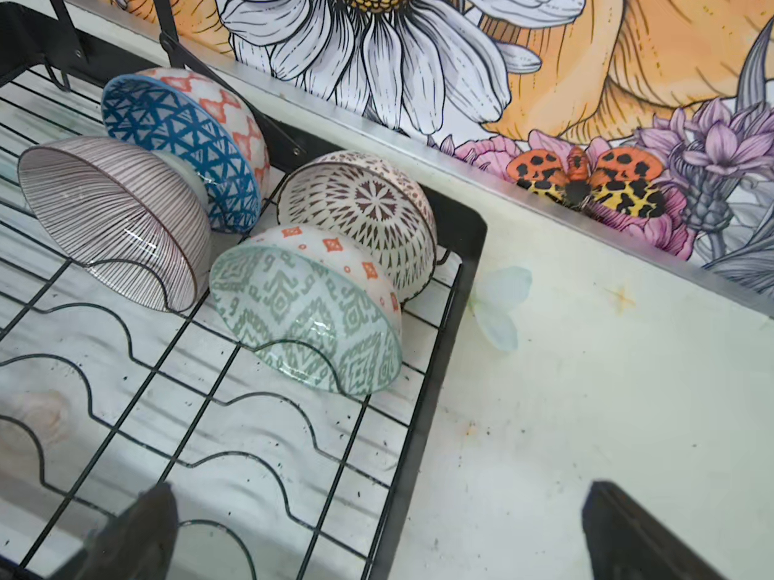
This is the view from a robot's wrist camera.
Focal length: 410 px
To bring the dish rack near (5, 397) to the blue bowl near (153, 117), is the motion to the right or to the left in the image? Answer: right
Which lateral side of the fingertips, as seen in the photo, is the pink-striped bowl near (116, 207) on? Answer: left
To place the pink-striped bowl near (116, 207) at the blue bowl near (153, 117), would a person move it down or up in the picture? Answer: up
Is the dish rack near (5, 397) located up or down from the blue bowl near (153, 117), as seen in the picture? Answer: down
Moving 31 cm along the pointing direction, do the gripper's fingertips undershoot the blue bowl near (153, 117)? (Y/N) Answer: N
